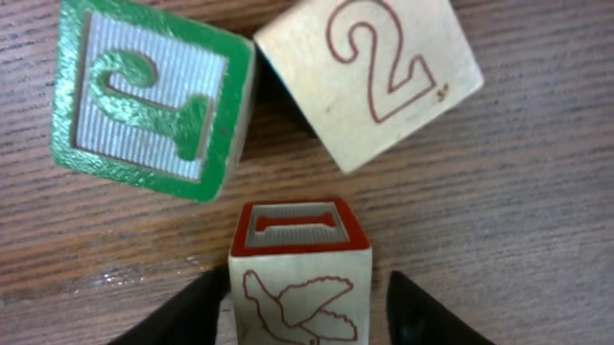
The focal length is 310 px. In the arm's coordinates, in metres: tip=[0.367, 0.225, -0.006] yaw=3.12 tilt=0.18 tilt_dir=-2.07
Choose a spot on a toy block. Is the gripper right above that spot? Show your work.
Toy block: pixel (317, 287)
Where the gripper would land: (303, 285)
Gap right in the picture ≈ 0.001 m
Gap up in the picture ≈ 0.015 m
Picture right, in the arm's axes = (cos(yaw), sin(yaw)) = (cos(3.12), sin(3.12)) = (-1.000, 0.022)
Picture up, in the arm's axes = (-sin(yaw), cos(yaw)) = (-0.022, -1.000)
Move = gap right × picture right + gap up × picture up = 0.001 × (-1.000, 0.022) + 0.015 × (-0.022, -1.000) = (-0.001, -0.015) m
Goal = tip + move = (0.367, 0.225) + (-0.001, -0.015) = (0.366, 0.210) m
Length of the move = √((-0.001)² + (-0.015)²) = 0.015 m
Lined up (within 0.02 m)? 0.015 < 0.02, so yes
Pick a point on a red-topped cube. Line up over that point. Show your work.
Red-topped cube: pixel (299, 230)
Where the gripper would land: (303, 285)
Gap right in the picture ≈ -0.003 m
Gap up in the picture ≈ 0.025 m
Picture right, in the arm's axes = (cos(yaw), sin(yaw)) = (cos(3.12), sin(3.12)) = (-1.000, 0.022)
Picture up, in the arm's axes = (-sin(yaw), cos(yaw)) = (-0.022, -1.000)
Move = gap right × picture right + gap up × picture up = -0.003 × (-1.000, 0.022) + 0.025 × (-0.022, -1.000) = (0.002, -0.025) m
Goal = tip + move = (0.367, 0.225) + (0.002, -0.025) = (0.369, 0.200) m
Length of the move = √(0.002² + (-0.025)²) = 0.025 m
Already lined up (within 0.02 m)? 0.025 ≥ 0.02, so no
